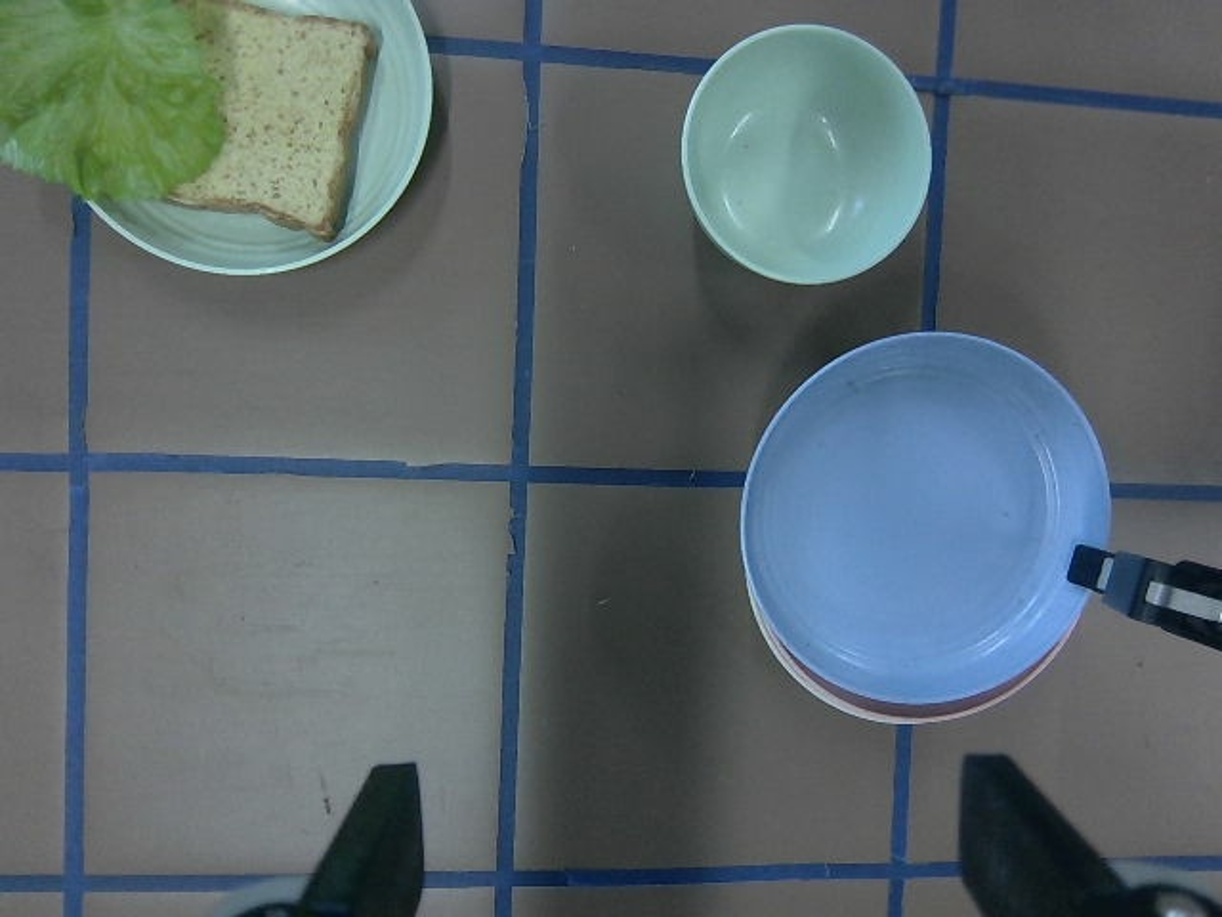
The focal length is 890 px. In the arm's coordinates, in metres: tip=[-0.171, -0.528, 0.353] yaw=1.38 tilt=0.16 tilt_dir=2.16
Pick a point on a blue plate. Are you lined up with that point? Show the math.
Blue plate: at (927, 482)
Spot straight below the gripper: (573, 559)
Offset right in the picture ≈ 0.212 m
Offset up in the picture ≈ 0.042 m
Picture right, in the arm's axes = (cos(yaw), sin(yaw)) = (cos(1.38), sin(1.38)) = (0.190, 0.982)
Picture up, in the arm's axes = (-sin(yaw), cos(yaw)) = (-0.982, 0.190)
Move = offset right × picture right + offset up × picture up = 0.212 × (0.190, 0.982) + 0.042 × (-0.982, 0.190) = (-0.001, 0.216) m
Target = tip + move = (-0.171, -0.528) + (-0.001, 0.216) = (-0.172, -0.312) m
Length of the move = √((-0.001)² + 0.216²) = 0.216 m
Lined up (within 0.02 m)? 0.216 ≥ 0.02, so no
